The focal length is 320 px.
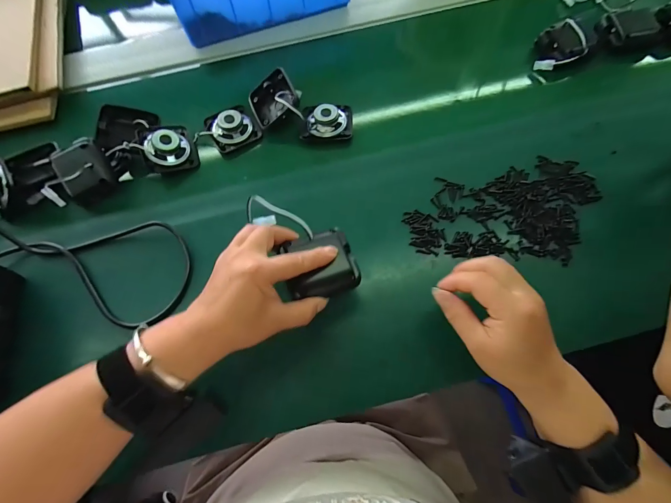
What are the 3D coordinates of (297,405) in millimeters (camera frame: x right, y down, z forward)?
(-39, 156, 325)

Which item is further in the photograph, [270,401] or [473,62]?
[473,62]

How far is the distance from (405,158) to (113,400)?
0.42m

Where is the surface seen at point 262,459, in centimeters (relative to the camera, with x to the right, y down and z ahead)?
(-9.5, 26.9, 41.3)

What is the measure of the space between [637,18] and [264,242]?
65.4 centimetres

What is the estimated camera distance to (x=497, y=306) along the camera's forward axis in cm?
24.9

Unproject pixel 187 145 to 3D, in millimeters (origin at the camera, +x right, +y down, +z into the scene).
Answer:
(-204, -146, 441)

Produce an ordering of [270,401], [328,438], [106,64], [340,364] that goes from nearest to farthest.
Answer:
[270,401], [340,364], [328,438], [106,64]

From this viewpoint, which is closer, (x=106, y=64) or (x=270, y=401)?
(x=270, y=401)

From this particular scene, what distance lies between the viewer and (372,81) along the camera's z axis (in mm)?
998

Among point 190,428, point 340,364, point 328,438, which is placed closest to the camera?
point 190,428

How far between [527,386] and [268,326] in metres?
0.21

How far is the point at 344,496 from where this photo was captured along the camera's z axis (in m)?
0.26

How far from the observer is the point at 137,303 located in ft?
1.19

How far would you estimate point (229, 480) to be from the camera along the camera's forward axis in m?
0.41

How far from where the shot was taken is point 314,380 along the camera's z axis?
0.34 metres

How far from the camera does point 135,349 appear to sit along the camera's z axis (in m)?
0.23

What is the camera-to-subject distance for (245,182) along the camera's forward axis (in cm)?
43.1

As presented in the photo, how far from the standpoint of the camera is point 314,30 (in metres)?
0.55

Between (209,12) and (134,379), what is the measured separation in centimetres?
52.2

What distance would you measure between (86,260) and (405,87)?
953 mm

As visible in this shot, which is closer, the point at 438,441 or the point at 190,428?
the point at 190,428

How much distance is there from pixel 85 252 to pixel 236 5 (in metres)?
0.42
